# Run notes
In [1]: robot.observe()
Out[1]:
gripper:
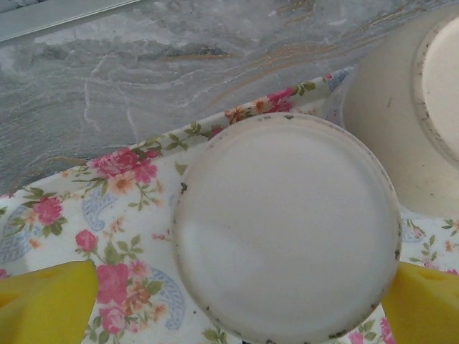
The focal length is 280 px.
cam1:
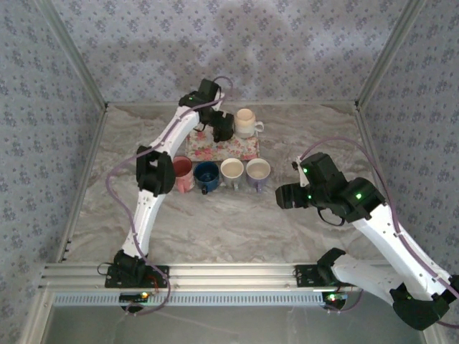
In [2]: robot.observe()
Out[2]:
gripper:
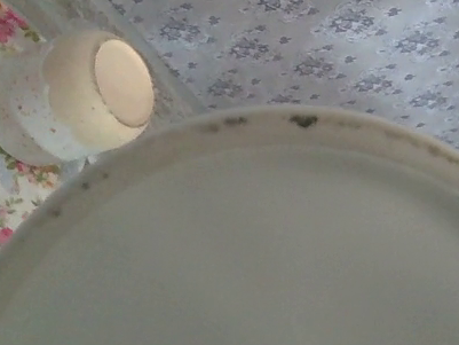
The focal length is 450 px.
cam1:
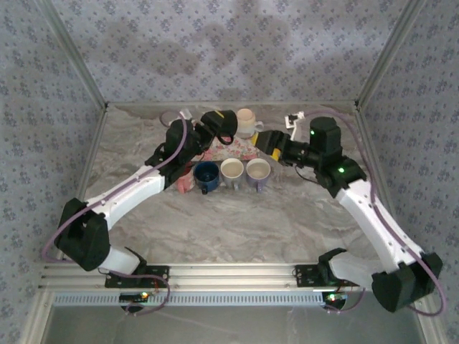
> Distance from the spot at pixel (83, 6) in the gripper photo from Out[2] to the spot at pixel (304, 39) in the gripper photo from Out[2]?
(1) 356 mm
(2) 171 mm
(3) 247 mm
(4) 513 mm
(3)
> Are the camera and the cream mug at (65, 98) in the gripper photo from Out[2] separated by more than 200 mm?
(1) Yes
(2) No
(1)
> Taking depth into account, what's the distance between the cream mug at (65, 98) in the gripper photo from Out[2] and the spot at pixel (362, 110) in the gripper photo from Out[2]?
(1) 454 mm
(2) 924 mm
(1)
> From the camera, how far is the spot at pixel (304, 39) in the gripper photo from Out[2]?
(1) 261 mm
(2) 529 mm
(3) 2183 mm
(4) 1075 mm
(2)
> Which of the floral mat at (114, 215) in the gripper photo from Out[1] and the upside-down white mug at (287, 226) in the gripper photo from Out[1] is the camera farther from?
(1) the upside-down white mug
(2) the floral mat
(2)
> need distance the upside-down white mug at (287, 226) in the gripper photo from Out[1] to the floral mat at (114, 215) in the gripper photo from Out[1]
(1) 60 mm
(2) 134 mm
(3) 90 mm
(2)
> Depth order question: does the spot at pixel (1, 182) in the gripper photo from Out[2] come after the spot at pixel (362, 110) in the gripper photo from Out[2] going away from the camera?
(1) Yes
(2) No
(2)
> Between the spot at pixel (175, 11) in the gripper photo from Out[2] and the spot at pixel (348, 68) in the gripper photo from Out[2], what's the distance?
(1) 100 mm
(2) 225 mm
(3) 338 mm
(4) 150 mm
(2)
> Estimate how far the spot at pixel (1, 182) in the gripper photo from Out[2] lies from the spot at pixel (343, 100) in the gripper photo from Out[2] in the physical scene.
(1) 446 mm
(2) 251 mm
(1)
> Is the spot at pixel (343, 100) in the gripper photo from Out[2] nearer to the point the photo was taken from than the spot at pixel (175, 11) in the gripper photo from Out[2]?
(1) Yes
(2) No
(2)
